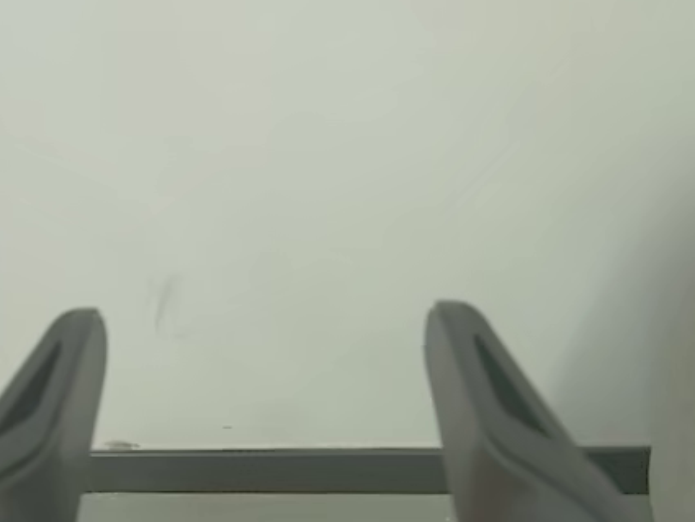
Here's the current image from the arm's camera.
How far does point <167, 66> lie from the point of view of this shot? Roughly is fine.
16 inches
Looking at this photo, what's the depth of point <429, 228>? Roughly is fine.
18 inches
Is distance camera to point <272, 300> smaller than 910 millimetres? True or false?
True
